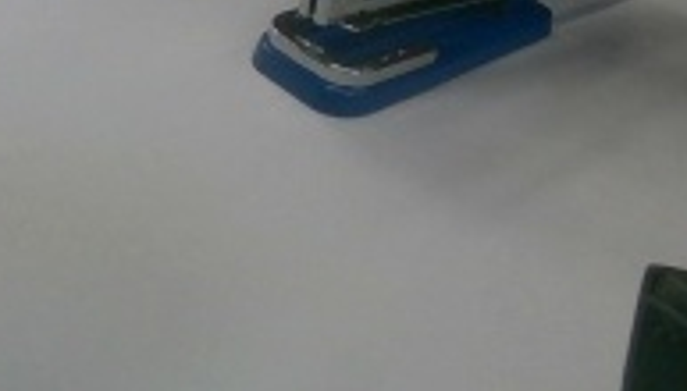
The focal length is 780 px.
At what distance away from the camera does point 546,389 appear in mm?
204

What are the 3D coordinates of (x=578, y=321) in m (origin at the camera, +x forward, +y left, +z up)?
(0.225, -0.063, -0.035)

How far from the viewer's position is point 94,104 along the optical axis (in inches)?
10.55

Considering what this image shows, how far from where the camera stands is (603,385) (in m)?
0.208

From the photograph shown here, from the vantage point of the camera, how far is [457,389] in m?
0.198

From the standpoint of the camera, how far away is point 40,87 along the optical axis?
0.892ft

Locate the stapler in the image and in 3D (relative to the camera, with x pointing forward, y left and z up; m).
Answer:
[407, 15], at (0.307, -0.022, 0.067)

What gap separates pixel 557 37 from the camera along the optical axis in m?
0.367

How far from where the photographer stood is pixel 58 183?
231 mm

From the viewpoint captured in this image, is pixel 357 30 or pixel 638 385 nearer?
pixel 638 385

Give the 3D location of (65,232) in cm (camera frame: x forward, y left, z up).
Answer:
(21.5, 8.0, -1.1)

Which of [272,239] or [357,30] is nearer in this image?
[272,239]

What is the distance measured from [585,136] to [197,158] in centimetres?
14.4

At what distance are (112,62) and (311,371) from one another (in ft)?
0.528

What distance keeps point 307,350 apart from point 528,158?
0.410 ft

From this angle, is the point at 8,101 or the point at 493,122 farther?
the point at 493,122

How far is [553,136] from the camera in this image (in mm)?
301

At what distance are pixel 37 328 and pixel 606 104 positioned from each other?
9.29 inches
